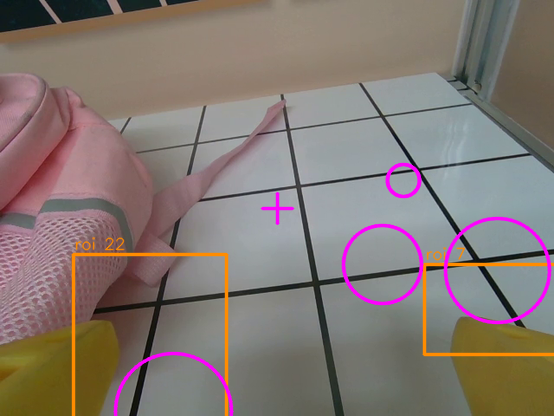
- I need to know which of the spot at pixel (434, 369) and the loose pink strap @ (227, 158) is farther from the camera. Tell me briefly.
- The loose pink strap @ (227, 158) is further.
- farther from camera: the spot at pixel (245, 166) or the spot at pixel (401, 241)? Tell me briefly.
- The spot at pixel (245, 166) is further away.
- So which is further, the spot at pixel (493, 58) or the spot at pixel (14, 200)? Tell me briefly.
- The spot at pixel (493, 58) is farther.
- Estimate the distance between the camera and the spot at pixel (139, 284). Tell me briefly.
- Roughly 22.9cm.
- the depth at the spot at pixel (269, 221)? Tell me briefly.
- I'd say 26.0cm.
